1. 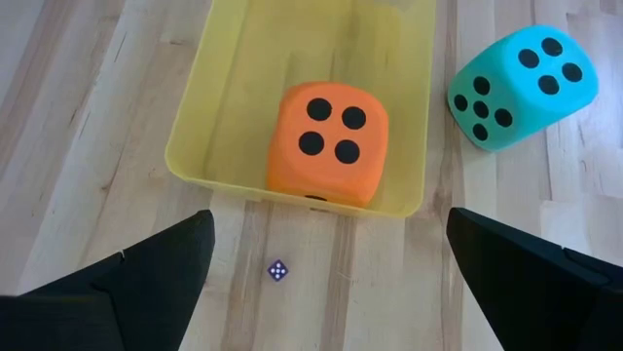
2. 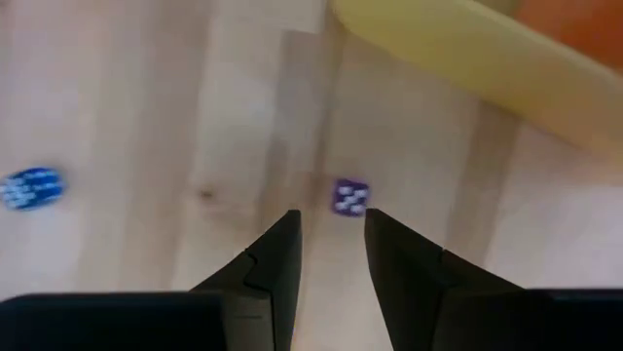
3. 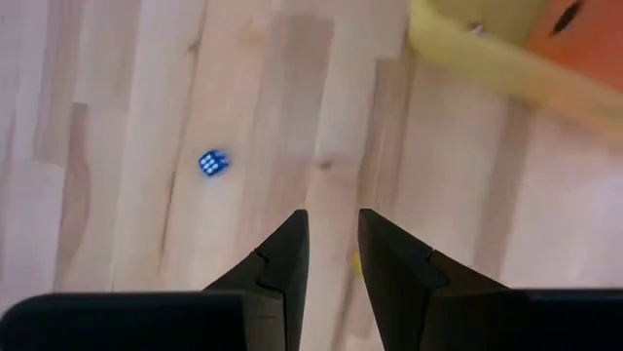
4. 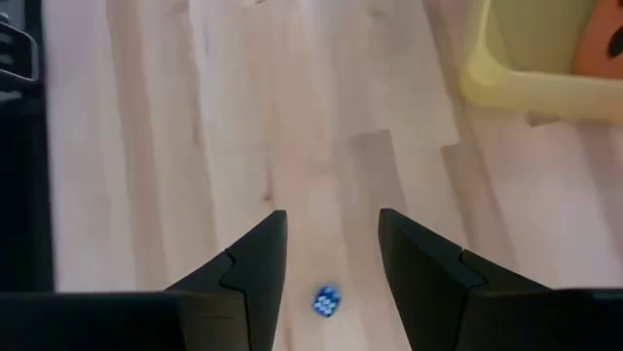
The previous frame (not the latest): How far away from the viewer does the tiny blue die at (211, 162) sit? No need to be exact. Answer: ~20 cm
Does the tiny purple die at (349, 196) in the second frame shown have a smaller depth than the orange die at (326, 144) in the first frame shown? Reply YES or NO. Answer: YES
